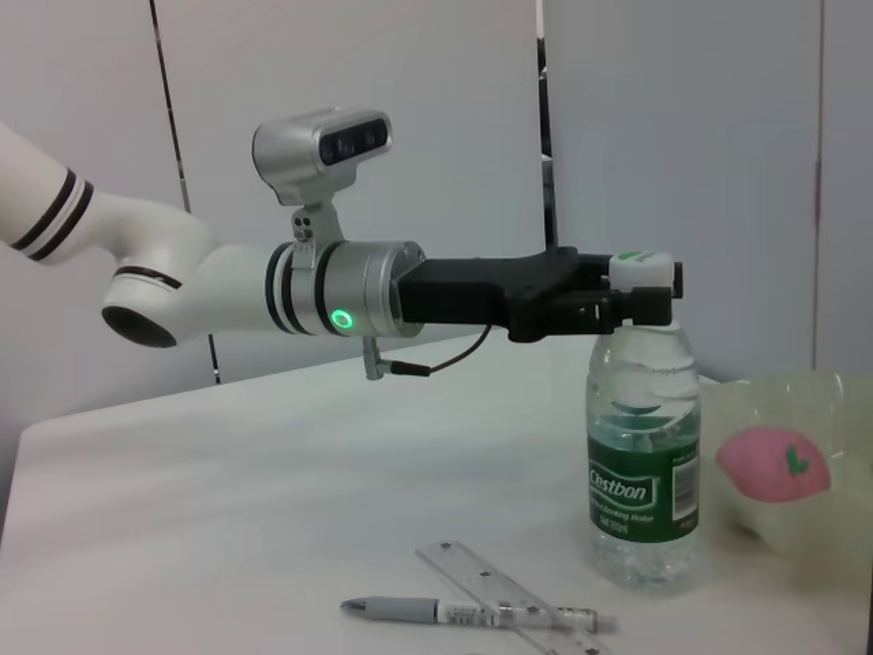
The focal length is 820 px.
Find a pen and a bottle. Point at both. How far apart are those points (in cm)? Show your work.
Pen: pixel (377, 607), depth ≈ 45.2 cm
Bottle: pixel (644, 385), depth ≈ 43.2 cm
Offset in the image plane ≈ 18.7 cm
Depth offset = 45.2 − 43.2 = 2.0 cm
Straight-line distance = √(offset in the image plane² + depth offset²) = √(18.7² + 2.0²) = 18.8 cm
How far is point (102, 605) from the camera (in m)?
0.493
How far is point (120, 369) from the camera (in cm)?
86.2
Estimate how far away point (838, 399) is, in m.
0.595
